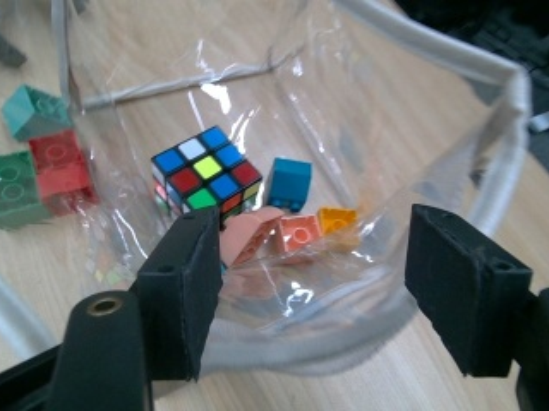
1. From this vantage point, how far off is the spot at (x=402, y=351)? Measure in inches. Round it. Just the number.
11
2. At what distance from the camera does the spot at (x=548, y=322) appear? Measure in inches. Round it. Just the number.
2
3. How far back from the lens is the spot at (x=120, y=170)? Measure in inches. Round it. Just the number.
12
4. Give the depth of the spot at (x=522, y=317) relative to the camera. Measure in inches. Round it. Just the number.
3
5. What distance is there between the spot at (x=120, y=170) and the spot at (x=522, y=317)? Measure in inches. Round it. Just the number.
12
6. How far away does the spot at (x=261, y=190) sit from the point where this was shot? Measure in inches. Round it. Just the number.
13
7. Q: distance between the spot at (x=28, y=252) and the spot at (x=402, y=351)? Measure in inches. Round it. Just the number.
11
